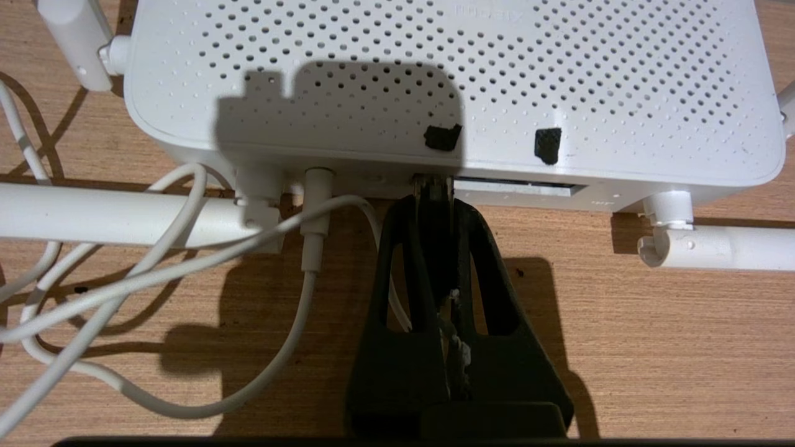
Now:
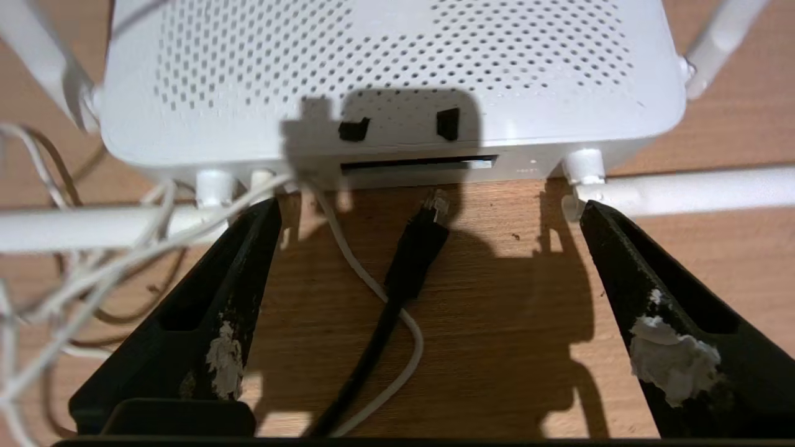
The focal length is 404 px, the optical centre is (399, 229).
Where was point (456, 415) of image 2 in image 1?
out of view
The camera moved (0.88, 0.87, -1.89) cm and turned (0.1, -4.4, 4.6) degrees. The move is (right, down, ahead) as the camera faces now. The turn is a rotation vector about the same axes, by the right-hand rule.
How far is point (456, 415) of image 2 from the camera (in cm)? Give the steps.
Match in image 1: out of view, so can't triangulate
Depth by eye ≈ 14.1 cm
